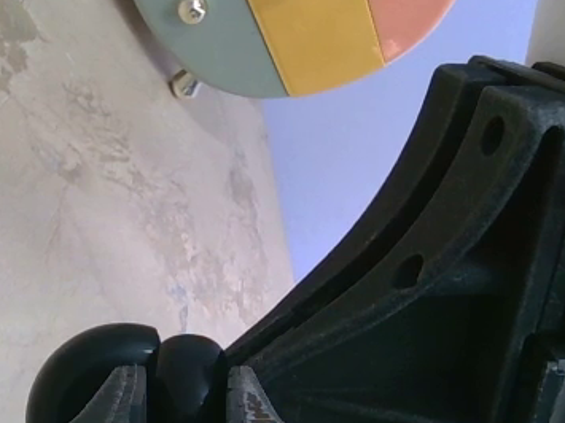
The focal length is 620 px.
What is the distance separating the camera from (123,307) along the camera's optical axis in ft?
1.225

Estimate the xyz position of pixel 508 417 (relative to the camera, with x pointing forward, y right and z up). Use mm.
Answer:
(142, 52, -47)

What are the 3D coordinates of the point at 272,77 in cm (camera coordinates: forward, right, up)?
(51.4, -0.9, 10.7)

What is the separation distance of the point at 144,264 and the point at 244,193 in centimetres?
27.5

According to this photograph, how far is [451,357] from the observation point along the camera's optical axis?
0.501ft

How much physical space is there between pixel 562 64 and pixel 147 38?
41.6 cm

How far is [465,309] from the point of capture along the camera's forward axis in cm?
14.8

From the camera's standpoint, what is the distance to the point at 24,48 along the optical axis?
1.124ft

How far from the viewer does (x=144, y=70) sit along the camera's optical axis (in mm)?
495

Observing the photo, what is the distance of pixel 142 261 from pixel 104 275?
2.05 inches

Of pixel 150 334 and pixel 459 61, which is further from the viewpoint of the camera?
pixel 459 61

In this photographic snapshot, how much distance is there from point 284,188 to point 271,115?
0.339 ft

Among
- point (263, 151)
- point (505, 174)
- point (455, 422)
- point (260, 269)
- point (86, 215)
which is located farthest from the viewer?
point (263, 151)

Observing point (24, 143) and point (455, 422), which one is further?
point (24, 143)

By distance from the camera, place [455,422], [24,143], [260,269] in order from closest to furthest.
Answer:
[455,422], [24,143], [260,269]

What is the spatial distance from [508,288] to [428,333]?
2.2cm

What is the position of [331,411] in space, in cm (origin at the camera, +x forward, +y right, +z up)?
(15.4, 1.2, -5.1)

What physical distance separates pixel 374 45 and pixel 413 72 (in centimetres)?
33.2

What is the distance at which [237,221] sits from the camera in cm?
63.1

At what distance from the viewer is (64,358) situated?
0.481 feet

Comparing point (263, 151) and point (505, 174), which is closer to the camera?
point (505, 174)

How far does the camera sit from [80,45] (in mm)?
405

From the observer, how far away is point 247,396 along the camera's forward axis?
0.393ft
